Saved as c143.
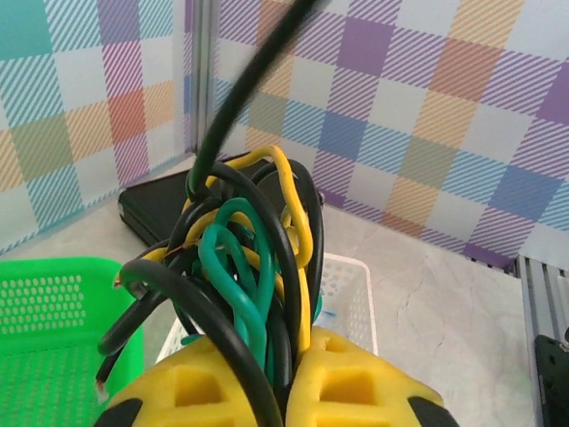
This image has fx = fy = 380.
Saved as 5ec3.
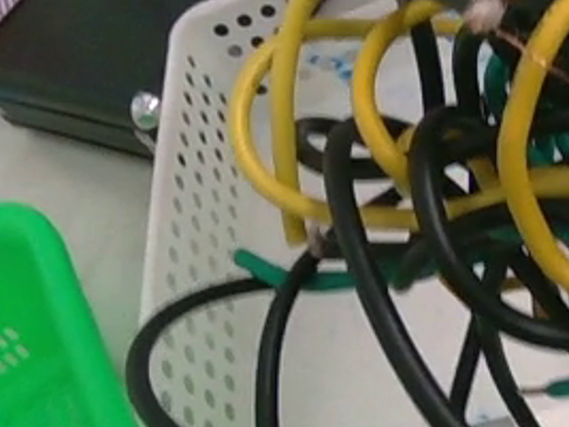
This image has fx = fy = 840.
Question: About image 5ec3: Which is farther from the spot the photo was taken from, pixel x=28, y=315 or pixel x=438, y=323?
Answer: pixel x=28, y=315

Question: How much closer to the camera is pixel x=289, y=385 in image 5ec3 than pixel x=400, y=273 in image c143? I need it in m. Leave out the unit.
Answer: 0.237

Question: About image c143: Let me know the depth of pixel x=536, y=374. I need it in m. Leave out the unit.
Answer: 0.516

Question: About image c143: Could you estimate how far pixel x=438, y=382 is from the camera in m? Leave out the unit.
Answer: 0.481

